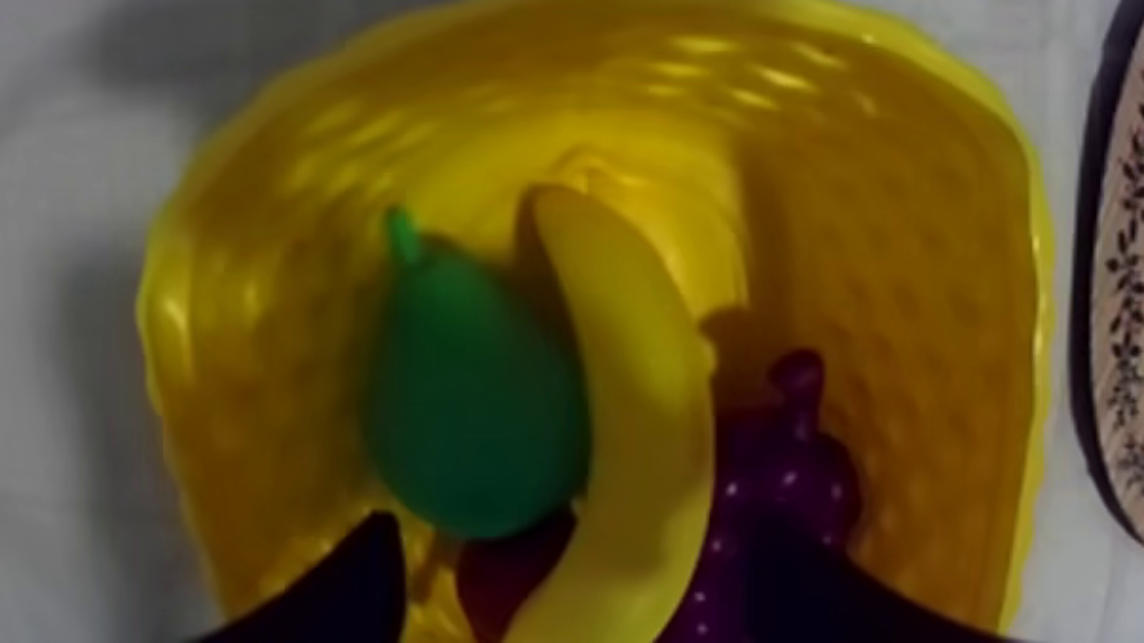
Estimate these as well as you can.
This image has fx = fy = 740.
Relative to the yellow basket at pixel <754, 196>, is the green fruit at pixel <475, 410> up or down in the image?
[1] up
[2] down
[2] down
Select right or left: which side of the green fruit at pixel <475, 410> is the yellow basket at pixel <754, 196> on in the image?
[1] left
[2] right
[2] right
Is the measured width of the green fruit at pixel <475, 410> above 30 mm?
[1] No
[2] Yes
[2] Yes
